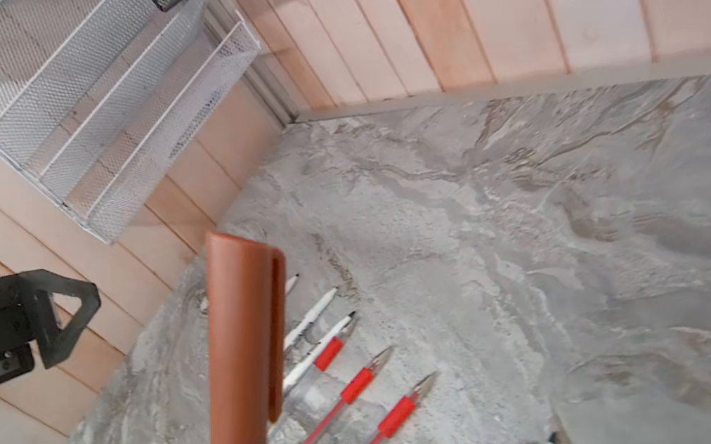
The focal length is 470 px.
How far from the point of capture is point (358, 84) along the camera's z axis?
71.5 cm

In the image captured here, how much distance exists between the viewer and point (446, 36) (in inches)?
22.67

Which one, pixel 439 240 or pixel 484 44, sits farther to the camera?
pixel 484 44

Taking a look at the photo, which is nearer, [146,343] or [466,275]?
[466,275]

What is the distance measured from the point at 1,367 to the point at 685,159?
18.38 inches

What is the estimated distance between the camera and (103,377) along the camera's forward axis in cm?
63.9

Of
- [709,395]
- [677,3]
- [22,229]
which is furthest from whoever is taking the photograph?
[22,229]

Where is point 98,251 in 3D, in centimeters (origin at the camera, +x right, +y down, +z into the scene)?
(-37.2, 4.0, 61.2)

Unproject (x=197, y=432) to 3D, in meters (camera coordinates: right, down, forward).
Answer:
(-0.161, 0.200, 0.450)

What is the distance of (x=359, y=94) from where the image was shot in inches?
28.10

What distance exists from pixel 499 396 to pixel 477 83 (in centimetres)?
36.9

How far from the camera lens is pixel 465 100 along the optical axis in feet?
1.835

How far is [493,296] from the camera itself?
38.5 centimetres

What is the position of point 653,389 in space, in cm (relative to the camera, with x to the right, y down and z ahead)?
(15.4, 8.5, 30.1)

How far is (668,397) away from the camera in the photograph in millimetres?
295

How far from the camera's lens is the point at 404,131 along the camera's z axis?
588 mm

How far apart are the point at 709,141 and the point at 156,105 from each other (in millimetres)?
557

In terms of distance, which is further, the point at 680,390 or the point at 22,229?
the point at 22,229

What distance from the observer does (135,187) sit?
0.568 metres

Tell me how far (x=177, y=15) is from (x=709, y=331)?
59.3cm

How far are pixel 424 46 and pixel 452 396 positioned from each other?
39.9cm

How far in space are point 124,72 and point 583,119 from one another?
516 mm

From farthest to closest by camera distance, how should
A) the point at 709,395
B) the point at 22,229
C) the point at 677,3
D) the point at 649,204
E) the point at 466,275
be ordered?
the point at 22,229 → the point at 677,3 → the point at 466,275 → the point at 649,204 → the point at 709,395
